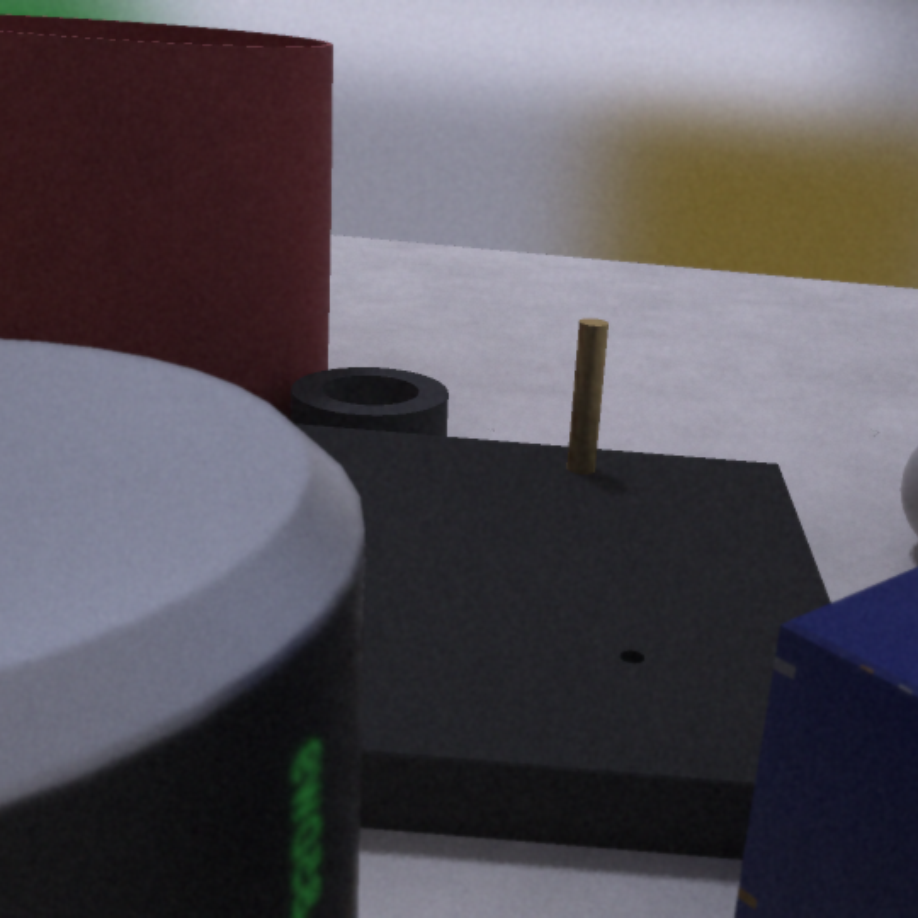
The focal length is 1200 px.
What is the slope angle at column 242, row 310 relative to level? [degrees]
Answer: 89°
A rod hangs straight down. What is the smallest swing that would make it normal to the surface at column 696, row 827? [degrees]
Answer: 90°
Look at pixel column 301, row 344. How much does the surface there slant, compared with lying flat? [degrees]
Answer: 89°
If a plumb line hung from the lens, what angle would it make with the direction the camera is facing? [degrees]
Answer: 69°
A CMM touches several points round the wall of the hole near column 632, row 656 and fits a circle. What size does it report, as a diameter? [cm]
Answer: 0.5 cm
